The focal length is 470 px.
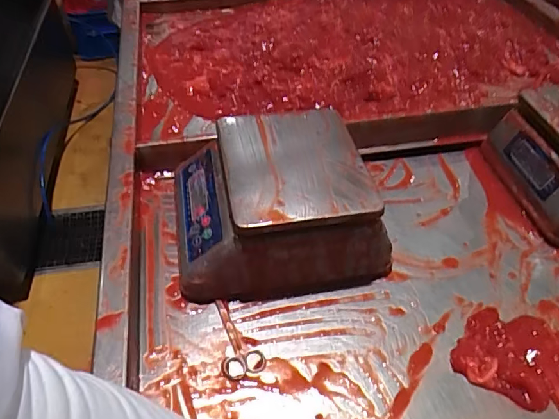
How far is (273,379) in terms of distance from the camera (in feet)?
1.783

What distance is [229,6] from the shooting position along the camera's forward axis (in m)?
1.207

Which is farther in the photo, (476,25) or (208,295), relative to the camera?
(476,25)

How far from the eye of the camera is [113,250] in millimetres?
618

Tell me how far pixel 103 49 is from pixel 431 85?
1.891 metres

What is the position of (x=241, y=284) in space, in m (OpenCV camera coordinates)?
(-0.048, 0.097, 0.601)

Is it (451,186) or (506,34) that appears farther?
(506,34)

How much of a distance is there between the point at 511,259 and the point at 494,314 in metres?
0.116

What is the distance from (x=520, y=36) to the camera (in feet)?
3.656

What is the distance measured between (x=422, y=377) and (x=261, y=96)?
23.82 inches

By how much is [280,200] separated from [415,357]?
0.251m

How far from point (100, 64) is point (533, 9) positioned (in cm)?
213.0

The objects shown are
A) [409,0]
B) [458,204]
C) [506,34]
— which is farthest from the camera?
[409,0]

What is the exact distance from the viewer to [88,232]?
67.65 inches

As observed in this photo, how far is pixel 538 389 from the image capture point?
532 mm

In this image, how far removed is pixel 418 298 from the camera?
0.633m

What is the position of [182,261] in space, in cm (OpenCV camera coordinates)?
(-12.7, 6.9, 61.4)

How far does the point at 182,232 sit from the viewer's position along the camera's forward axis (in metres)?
0.657

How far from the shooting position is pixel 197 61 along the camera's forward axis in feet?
3.274

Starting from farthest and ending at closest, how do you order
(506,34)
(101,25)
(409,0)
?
(101,25) > (409,0) > (506,34)

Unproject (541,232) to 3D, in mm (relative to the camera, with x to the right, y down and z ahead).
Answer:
(393, 34, 703)

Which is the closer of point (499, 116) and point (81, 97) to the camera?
point (499, 116)

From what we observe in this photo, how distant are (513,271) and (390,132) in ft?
0.990
